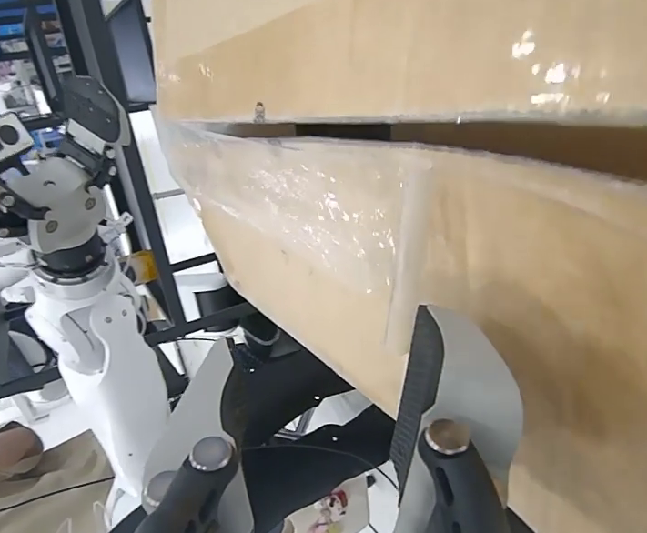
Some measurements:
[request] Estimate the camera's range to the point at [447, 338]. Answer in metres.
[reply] 0.094 metres, roughly.
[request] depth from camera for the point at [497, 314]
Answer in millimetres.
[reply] 110 millimetres, roughly.
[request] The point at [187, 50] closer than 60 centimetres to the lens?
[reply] Yes
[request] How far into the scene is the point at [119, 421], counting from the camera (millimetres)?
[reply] Somewhere near 480 millimetres.
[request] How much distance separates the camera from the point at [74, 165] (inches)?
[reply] About 14.9 inches from the camera.
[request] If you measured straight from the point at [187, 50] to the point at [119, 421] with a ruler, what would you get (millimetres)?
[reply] Estimated: 399 millimetres.
